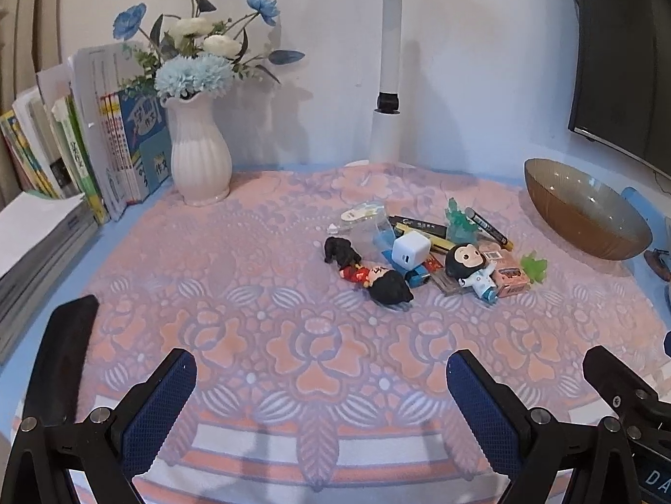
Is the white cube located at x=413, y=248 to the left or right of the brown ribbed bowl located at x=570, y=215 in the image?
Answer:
left
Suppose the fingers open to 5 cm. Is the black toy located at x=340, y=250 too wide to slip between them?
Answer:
nope
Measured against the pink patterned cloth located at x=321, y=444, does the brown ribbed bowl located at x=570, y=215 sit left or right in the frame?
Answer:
right
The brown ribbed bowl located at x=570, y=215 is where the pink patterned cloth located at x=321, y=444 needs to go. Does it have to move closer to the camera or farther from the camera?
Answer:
farther
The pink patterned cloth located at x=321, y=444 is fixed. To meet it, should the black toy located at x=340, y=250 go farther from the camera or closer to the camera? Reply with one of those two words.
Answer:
closer
